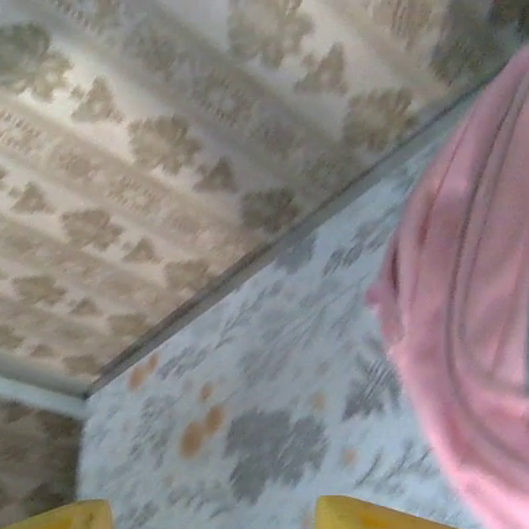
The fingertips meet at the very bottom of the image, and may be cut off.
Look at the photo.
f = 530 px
sideways move needed to align with the pink fabric backpack located at column 504, row 290 (centimeters)? Round it.
=> I'd say 13 centimetres right.
After a 30 centimetres push forward along its pointing axis, is the end effector still shy of the pink fabric backpack located at column 504, row 290? Write 1 for yes and 0 for no.
=> 0
